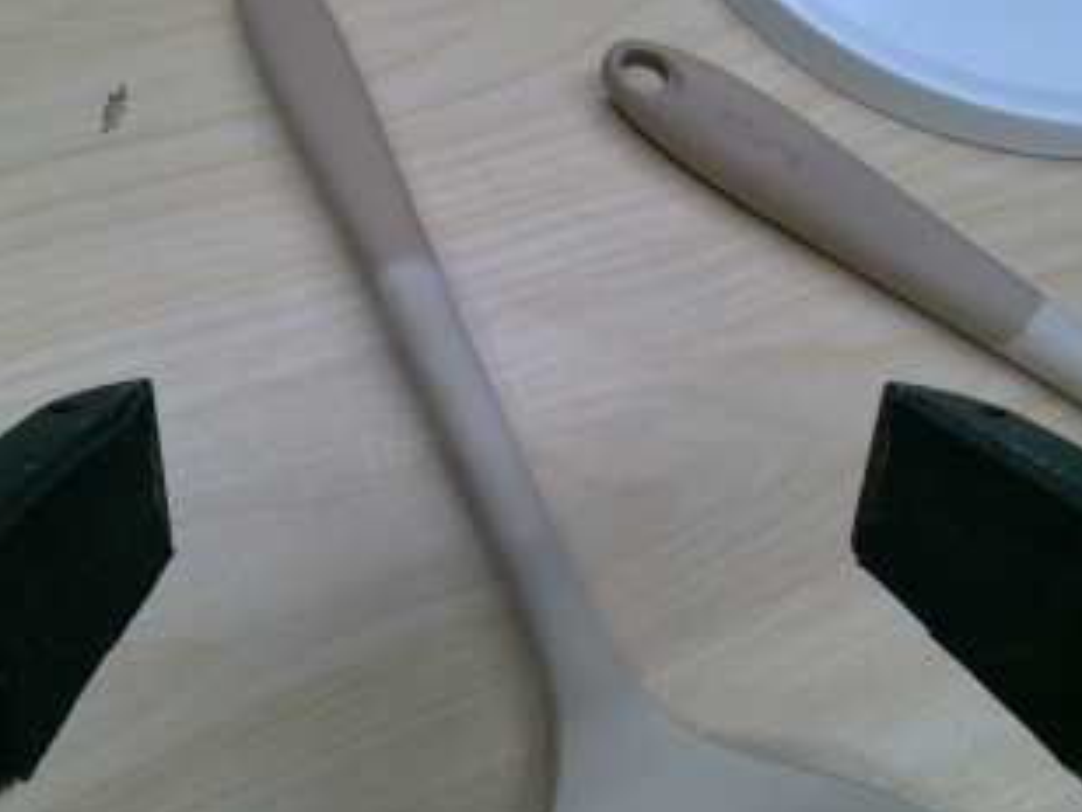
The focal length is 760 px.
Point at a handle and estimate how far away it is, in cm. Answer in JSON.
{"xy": [723, 127], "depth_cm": 18.4}
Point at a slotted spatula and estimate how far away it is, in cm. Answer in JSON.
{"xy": [653, 778], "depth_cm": 14.0}
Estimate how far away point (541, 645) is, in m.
0.146
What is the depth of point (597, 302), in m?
0.184
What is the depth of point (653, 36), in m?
0.214
